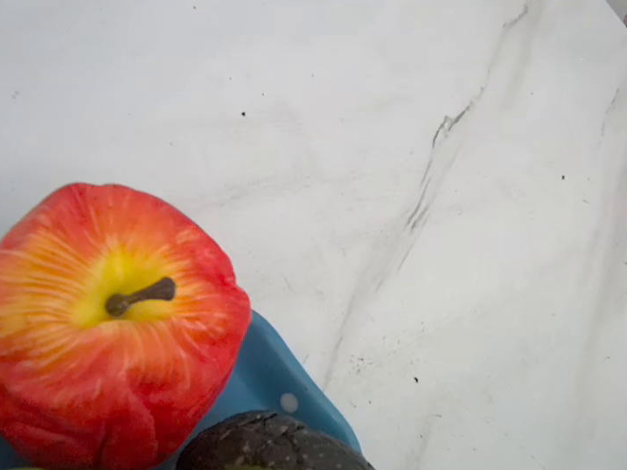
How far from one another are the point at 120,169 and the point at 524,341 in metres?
0.201

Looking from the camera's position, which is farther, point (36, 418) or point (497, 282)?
point (497, 282)

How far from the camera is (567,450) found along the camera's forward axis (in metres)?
0.260

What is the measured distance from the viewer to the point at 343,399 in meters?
0.231

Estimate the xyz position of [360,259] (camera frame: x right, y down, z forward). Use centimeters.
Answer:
(2.3, 1.2, 27.4)

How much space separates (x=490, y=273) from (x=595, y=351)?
71mm

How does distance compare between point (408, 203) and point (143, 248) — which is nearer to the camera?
point (143, 248)

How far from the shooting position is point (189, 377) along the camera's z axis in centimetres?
13.8

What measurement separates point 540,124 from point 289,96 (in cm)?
18.4

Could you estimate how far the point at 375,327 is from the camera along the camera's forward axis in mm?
256

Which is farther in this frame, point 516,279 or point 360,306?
point 516,279

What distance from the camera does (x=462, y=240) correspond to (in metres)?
0.308

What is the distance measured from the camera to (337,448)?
16.2cm

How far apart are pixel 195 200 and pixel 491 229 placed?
16.2 cm

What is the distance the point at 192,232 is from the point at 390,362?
12.6cm

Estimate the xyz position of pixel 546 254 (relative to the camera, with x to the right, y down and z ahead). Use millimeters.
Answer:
(134, 12, 330)

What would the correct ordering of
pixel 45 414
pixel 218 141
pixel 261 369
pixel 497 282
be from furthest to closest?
pixel 497 282 > pixel 218 141 > pixel 261 369 > pixel 45 414

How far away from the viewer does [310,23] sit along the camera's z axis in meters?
0.355

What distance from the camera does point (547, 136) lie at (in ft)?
1.295

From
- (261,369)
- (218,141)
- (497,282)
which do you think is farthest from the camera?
(497,282)

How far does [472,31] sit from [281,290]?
0.265 m

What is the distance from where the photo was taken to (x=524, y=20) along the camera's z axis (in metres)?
0.466

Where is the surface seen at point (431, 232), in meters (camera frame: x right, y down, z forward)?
(0.061, 0.000, 0.303)
